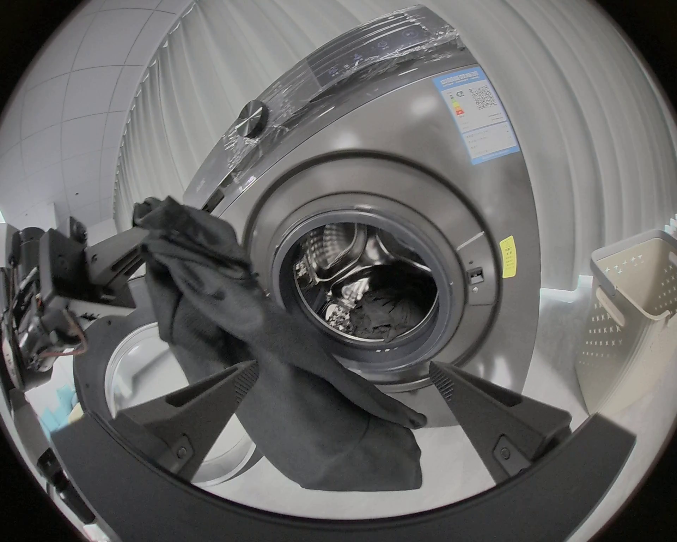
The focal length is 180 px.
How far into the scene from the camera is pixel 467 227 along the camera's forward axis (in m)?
0.196

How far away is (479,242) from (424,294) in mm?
308

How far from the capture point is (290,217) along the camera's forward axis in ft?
0.922

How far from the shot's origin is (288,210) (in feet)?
0.902

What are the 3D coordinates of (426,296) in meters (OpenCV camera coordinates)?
(0.242, 0.072, 0.474)

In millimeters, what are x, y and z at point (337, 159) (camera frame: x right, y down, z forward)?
(-3, -144, 214)

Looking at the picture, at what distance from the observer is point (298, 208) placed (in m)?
0.270

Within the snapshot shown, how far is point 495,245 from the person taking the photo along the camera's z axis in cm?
18.7

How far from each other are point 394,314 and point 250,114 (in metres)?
0.521

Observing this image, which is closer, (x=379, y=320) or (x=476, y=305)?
(x=476, y=305)

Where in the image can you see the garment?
(233, 310)

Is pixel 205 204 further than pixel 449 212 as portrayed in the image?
Yes

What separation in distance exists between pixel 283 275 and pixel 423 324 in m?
0.299

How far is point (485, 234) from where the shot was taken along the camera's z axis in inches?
7.44

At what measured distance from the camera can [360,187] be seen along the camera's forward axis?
0.225 m

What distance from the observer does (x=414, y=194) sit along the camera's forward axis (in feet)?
0.674

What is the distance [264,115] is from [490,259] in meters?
0.372

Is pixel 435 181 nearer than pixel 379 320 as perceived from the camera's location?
Yes
